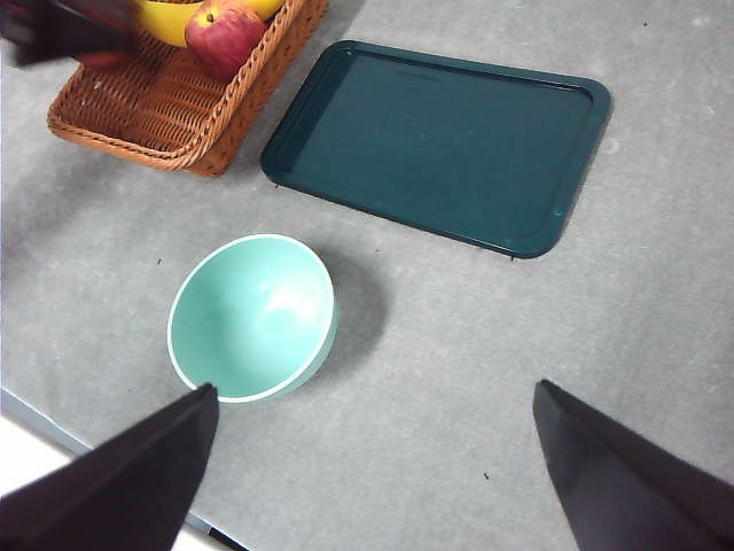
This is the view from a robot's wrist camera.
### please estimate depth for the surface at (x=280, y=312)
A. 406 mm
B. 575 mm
A

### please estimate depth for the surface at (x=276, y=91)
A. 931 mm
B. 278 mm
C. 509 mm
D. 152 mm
C

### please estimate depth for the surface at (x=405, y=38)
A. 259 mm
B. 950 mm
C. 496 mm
C

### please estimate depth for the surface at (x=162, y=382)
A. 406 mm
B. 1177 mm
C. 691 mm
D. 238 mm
A

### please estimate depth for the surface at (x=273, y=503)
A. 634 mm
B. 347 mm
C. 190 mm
B

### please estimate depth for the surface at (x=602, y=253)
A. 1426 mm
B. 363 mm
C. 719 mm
B

